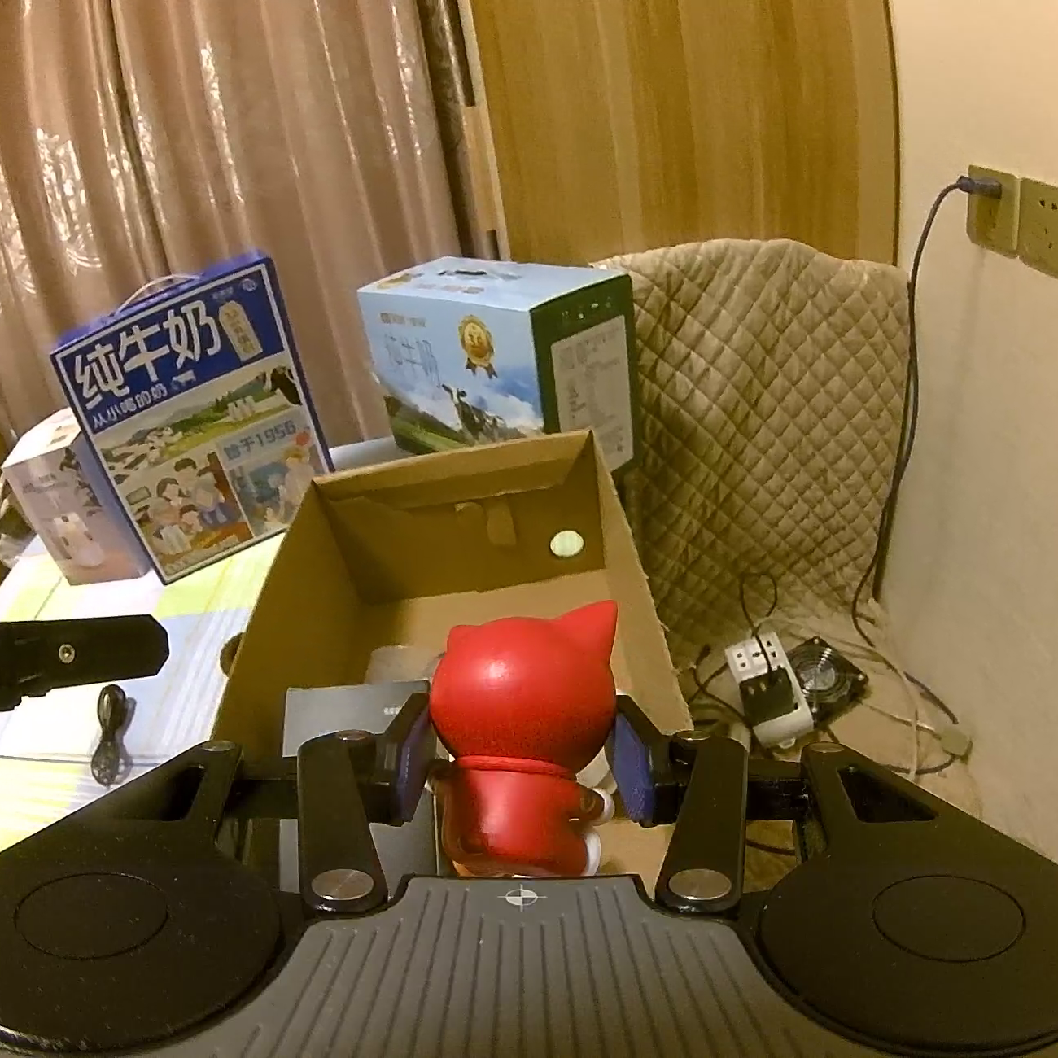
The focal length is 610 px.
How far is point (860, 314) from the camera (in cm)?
60.2
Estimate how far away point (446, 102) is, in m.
1.068
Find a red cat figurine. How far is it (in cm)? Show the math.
Location: (523, 692)
Edges: (440, 738), (605, 738)
Span in pixels = 605 - 440 = 165 px
Real span ≈ 3.5 cm
Distance = focal length × real span / span in pixels = 610 × 3.5 / 165 = 12.9 cm
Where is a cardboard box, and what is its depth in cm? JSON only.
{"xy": [483, 351], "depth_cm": 49.1}
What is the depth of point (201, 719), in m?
0.429
